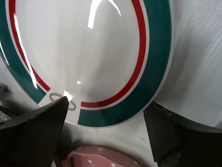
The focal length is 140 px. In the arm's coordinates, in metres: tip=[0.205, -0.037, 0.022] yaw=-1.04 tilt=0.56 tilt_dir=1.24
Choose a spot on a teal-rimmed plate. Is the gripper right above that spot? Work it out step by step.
Teal-rimmed plate: pixel (86, 52)
Going straight down, the gripper lands at: (107, 97)
Offset right in the picture: about -0.026 m
Offset up in the picture: about 0.049 m
Picture right, in the arm's axes = (cos(yaw), sin(yaw)) = (cos(-1.04), sin(-1.04)) = (0.506, -0.862)
Picture up, in the arm's axes = (-sin(yaw), cos(yaw)) = (0.862, 0.506)
Move = offset right * picture right + offset up * picture up = -0.026 * (0.506, -0.862) + 0.049 * (0.862, 0.506) = (0.029, 0.047) m
New position = tip + move = (0.205, -0.037) + (0.029, 0.047) = (0.234, 0.010) m
Distance to move = sqrt(0.029^2 + 0.047^2) = 0.055 m
Lined up (within 0.02 m)? 0.055 >= 0.02, so no
